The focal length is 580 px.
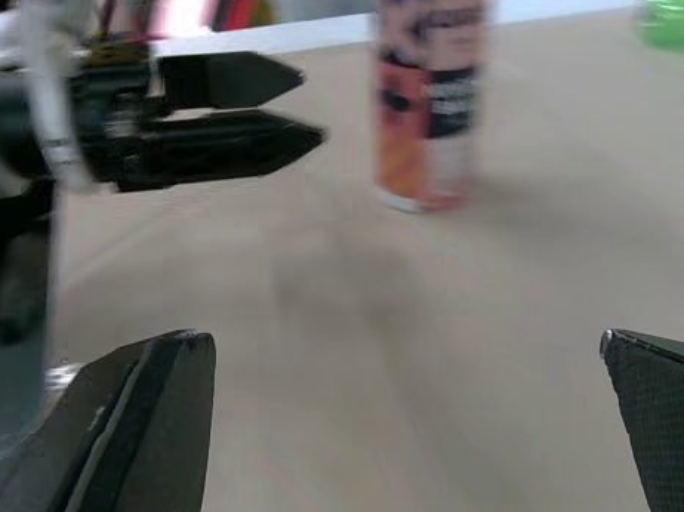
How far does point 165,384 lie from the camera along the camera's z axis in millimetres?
73

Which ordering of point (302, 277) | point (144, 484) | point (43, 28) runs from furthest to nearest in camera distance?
point (302, 277)
point (43, 28)
point (144, 484)

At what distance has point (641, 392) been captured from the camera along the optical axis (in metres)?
0.089

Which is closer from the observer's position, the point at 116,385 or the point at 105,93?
the point at 116,385

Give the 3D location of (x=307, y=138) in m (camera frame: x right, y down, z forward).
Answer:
(-0.015, -0.051, 0.256)

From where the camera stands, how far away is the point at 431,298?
29.7cm

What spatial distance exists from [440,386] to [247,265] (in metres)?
0.134

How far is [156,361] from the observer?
0.076m

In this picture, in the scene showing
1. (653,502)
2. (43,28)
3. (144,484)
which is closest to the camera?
(144,484)

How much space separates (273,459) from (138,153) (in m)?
0.139

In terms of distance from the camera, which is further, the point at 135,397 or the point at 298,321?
the point at 298,321

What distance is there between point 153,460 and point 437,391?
0.196m

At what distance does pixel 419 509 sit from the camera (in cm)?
20.3

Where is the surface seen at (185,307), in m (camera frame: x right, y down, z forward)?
(-0.081, 0.027, 0.303)

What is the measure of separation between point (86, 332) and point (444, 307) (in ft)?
0.595

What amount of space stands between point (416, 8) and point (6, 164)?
21.3 centimetres

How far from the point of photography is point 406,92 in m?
0.330

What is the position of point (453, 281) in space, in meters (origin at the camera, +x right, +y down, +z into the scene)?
(0.059, 0.014, 0.306)

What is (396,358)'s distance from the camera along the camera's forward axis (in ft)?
0.870

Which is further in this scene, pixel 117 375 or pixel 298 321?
pixel 298 321

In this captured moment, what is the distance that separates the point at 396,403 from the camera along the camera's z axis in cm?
24.4

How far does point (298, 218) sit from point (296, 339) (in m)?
0.104

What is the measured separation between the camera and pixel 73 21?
25.8 centimetres
